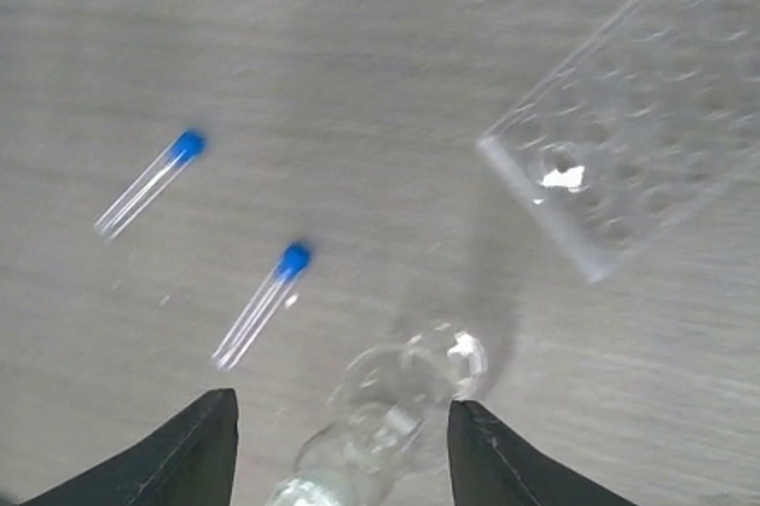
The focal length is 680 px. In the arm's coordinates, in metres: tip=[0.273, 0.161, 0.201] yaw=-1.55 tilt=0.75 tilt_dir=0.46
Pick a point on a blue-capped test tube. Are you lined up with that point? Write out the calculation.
Blue-capped test tube: pixel (270, 295)
Going straight down, the gripper lands at: (491, 294)
Gap right in the image ~ -0.116 m
Gap up in the image ~ -0.009 m
Image right, in the arm's axes = (cos(yaw), sin(yaw)) = (cos(-1.55), sin(-1.55)) = (0.021, -1.000)
Image up, in the arm's axes = (-sin(yaw), cos(yaw)) = (1.000, 0.021)
Move = gap right * image right + gap up * image up = -0.116 * (0.021, -1.000) + (-0.009) * (1.000, 0.021) = (-0.011, 0.116) m
Goal = tip + move = (0.273, 0.161) + (-0.011, 0.116) = (0.262, 0.277) m
Distance to move = sqrt((-0.011)**2 + 0.116**2) = 0.117 m
Lined up (within 0.02 m)? 0.117 >= 0.02, so no
